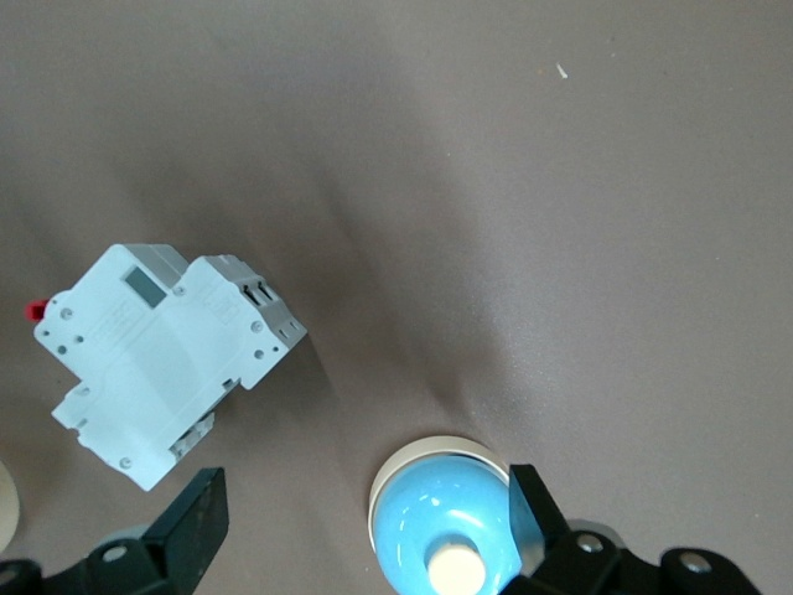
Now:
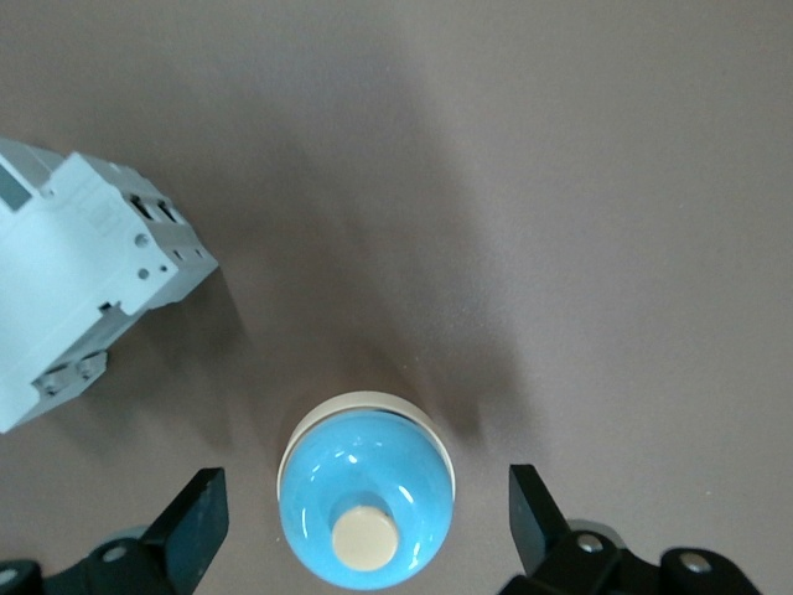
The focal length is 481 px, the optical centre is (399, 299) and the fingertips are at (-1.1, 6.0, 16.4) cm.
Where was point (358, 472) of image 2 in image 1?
[442, 513]
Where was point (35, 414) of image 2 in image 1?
[167, 472]
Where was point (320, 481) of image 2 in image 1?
[411, 524]
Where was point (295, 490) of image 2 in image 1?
[389, 533]
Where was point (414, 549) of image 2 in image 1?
[496, 579]
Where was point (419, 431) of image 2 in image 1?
[489, 470]
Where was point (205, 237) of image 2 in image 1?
[290, 304]
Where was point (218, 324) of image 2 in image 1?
[307, 380]
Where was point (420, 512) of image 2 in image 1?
[499, 544]
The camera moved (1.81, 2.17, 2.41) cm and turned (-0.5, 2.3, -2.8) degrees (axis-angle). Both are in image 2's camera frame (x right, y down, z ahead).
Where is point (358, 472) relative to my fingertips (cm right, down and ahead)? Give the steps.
In image 1: (442, 513)
Lens distortion: small
With the camera's turn undone = (442, 513) rotated by (0.5, -2.3, 2.8) degrees = (412, 509)
Parallax in x = 412 - 358 = 54 px
Pixels from centre = 412 - 399 = 13 px
Depth = (focal length * move right - pixels from centre * move ahead) / parallax = (481 * 1.81 - 13 * 2.41) / 54 = (870.61 - 31.33) / 54 = 839.28 / 54 = 15.5 cm
Right of the camera = (x - centre x) * depth / focal length = (358 - 399) * 15.5 / 481 = -1.3 cm
Down from the camera = (y - centre y) * depth / focal length = (472 - 299) * 15.5 / 481 = 5.6 cm
Offset = (right, down, depth) - fingertips = (-1.3, 5.6, 15.5) - (-1.1, 6.0, 16.4) = (-0.2, -0.4, -0.9) cm
Between the fingers? yes
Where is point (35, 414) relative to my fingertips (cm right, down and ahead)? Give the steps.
In image 1: (167, 472)
Lens distortion: small
With the camera's turn undone = (167, 472) rotated by (0.5, -2.3, 2.8) degrees = (135, 459)
Parallax in x = 135 - 35 = 100 px
Pixels from centre = 135 - 399 = -264 px
Depth = (focal length * move right - pixels from centre * move ahead) / parallax = (481 * 1.81 - (-264) * 2.41) / 100 = (870.61 - (-636.24)) / 100 = 1506.85 / 100 = 15.1 cm
Right of the camera: about -11.6 cm
Down from the camera: about 3.7 cm
Offset = (right, down, depth) - fingertips = (-11.6, 3.7, 15.1) - (-1.1, 6.0, 16.4) = (-10.5, -2.3, -1.3) cm
Between the fingers? no
